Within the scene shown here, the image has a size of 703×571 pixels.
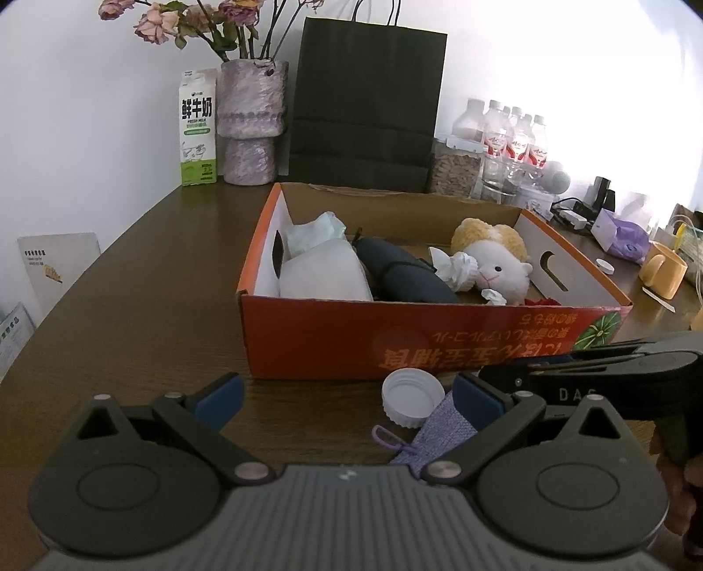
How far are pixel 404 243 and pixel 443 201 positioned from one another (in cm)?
7.4

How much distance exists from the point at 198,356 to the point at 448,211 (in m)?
0.33

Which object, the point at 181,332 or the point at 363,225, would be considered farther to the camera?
the point at 363,225

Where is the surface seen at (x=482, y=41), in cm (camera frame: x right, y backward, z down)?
(28.8, -51.1, -54.9)

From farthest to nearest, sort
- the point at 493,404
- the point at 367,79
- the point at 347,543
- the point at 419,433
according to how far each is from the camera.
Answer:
1. the point at 367,79
2. the point at 419,433
3. the point at 493,404
4. the point at 347,543

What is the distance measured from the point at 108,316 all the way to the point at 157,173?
0.55 meters

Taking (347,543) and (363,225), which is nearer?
(347,543)

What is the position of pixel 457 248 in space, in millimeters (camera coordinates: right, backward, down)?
(122, -354, -51)

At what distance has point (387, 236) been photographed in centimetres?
41.3

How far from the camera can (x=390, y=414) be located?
197 millimetres

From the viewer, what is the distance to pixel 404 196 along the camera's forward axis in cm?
38.4

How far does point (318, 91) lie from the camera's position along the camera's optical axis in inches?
19.32

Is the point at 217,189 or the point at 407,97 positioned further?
the point at 217,189

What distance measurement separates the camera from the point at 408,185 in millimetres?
589

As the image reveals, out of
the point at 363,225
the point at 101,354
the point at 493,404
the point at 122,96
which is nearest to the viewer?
the point at 493,404

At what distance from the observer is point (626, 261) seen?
0.52m

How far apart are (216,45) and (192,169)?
0.25 meters

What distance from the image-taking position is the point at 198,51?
50.0cm

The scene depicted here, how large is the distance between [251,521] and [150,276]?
1.119ft

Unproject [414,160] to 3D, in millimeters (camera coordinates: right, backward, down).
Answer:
(119, -561, -246)

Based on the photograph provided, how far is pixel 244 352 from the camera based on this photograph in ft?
0.80

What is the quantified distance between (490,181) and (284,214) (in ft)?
1.52

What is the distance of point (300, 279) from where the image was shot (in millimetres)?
245
